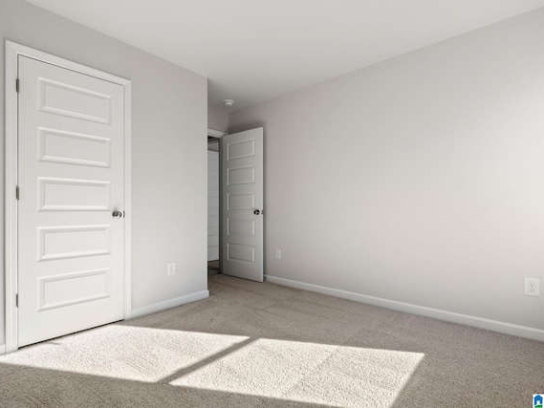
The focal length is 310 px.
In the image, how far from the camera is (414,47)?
3016 mm

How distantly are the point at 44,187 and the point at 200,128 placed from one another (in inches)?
66.5

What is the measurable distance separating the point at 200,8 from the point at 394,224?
2.65 m

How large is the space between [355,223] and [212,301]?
71.4 inches

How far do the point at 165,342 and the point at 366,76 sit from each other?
3.25m

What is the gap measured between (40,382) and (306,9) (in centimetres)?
309

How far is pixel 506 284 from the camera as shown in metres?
2.61

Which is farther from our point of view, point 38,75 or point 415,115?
point 415,115

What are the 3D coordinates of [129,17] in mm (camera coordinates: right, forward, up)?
(-1158, 2480, 1511)

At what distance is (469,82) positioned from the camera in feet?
9.09

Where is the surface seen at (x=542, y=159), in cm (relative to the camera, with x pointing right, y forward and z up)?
(209, 246, 35)

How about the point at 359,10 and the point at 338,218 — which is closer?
the point at 359,10

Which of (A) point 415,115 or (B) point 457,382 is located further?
(A) point 415,115

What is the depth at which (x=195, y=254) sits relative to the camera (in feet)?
11.4

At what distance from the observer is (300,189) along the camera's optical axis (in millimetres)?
4029

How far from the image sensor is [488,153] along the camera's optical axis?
8.81 ft

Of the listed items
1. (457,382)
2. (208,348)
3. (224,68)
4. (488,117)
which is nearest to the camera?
(457,382)

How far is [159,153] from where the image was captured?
10.2ft

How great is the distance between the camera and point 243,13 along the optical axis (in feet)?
8.07

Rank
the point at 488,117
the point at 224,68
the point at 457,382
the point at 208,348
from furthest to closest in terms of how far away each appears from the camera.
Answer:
the point at 224,68
the point at 488,117
the point at 208,348
the point at 457,382

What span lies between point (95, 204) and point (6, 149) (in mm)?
717

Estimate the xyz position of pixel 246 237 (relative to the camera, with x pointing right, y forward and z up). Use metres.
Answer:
(-0.38, 4.52, -0.49)

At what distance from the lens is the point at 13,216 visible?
217 cm
